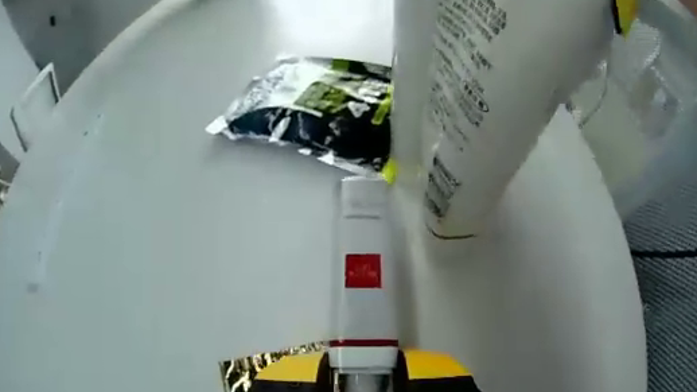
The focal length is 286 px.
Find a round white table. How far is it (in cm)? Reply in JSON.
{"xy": [135, 276], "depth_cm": 16.0}
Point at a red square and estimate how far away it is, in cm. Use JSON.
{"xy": [364, 256], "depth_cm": 12.4}
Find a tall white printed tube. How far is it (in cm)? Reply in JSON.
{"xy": [511, 47], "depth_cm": 4.1}
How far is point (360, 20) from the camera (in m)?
0.282
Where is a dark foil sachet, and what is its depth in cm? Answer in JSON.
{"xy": [315, 106], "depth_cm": 20.1}
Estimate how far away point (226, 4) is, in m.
0.420
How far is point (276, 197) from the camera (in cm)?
17.4
